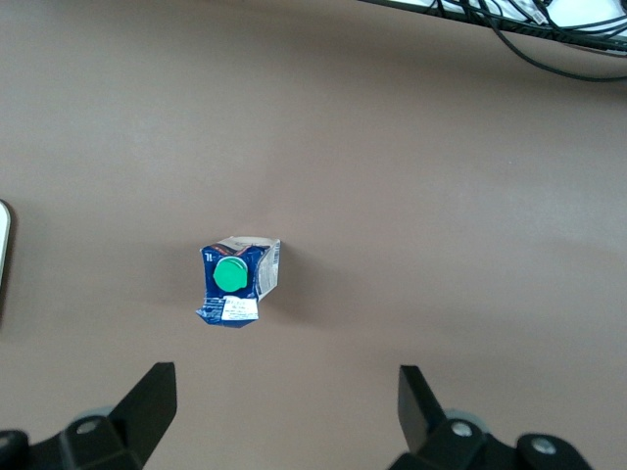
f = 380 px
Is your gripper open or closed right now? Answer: My gripper is open.
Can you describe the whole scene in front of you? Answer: I see a plain beige surface with a blue and white carton with a green cap on it, left of the centre. Dark cables hang over the top right corner, and part of a white object shows at the left edge. My two black gripper fingers reach in from the bottom.
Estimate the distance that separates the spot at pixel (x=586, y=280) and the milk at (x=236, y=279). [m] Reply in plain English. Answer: distance from the spot at pixel (x=586, y=280) to the milk at (x=236, y=279) is roughly 0.53 m
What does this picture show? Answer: A small blue and white carton with a green cap sits on a plain beige surface, with two black gripper fingers at the bottom of the view.
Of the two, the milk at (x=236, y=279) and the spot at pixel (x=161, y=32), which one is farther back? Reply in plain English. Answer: Between the milk at (x=236, y=279) and the spot at pixel (x=161, y=32), the object deeper in the scene is the spot at pixel (x=161, y=32).
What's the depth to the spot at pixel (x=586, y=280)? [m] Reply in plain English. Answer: The spot at pixel (x=586, y=280) is at a depth of 0.57 m.
